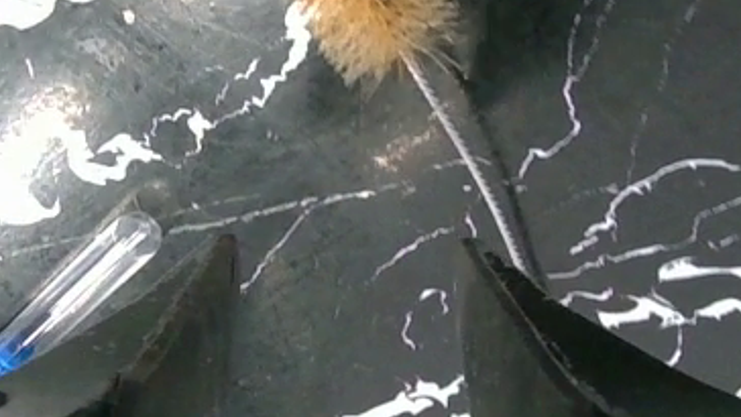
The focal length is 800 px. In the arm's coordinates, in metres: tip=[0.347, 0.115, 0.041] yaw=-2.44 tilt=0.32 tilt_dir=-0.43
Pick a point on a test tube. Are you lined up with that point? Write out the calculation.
Test tube: at (112, 257)
Spot straight below the gripper: (366, 153)
Offset right in the image ≈ -0.062 m
Offset up in the image ≈ -0.034 m
Image right, in the arm's axes = (cos(yaw), sin(yaw)) = (cos(-2.44), sin(-2.44)) = (-0.764, -0.645)
Image up, in the arm's axes = (-sin(yaw), cos(yaw)) = (0.645, -0.764)
Move = offset right × image right + offset up × image up = -0.062 × (-0.764, -0.645) + (-0.034) × (0.645, -0.764) = (0.025, 0.066) m
New position = tip + move = (0.347, 0.115) + (0.025, 0.066) = (0.372, 0.181) m
Length of the move = √(0.025² + 0.066²) = 0.071 m
Lined up (within 0.02 m)? 0.071 ≥ 0.02, so no
